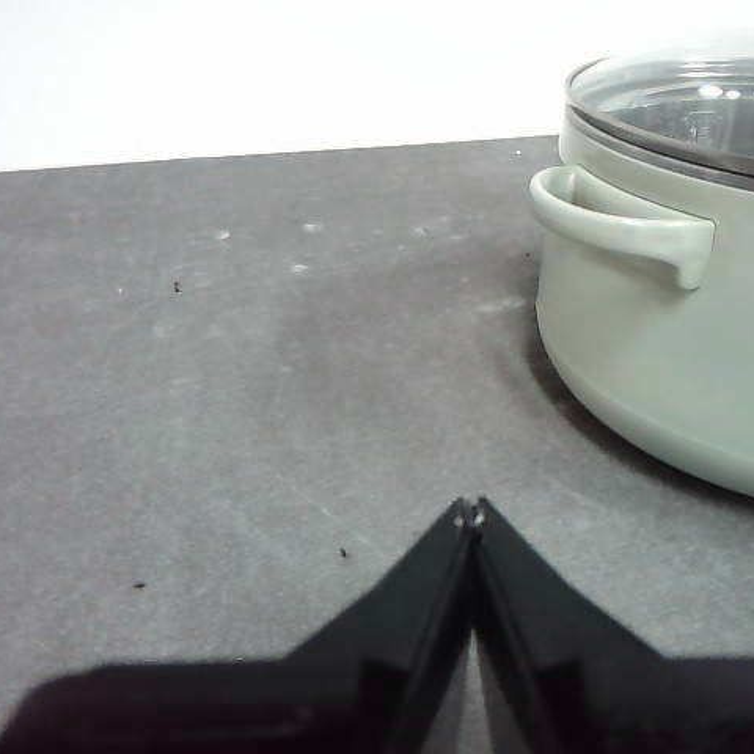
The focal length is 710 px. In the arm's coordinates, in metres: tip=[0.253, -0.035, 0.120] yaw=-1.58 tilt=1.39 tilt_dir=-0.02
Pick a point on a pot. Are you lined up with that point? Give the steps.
Pot: pixel (750, 211)
Where the gripper would land if lowered straight down: below the picture
Error right in the picture ≈ 0.088 m
Error up in the picture ≈ 0.118 m
Picture right, in the arm's axes = (cos(yaw), sin(yaw)) = (cos(-1.58), sin(-1.58)) = (-0.009, -1.000)
Picture up, in the arm's axes = (-sin(yaw), cos(yaw)) = (1.000, -0.009)
Move = error right × picture right + error up × picture up = 0.088 × (-0.009, -1.000) + 0.118 × (1.000, -0.009) = (0.117, -0.089) m
New position = tip + move = (0.253, -0.035) + (0.117, -0.089) = (0.370, -0.124) m
Distance to move = √(0.117² + (-0.089)²) = 0.147 m
Lined up (within 0.02 m)? 0.147 ≥ 0.02, so no
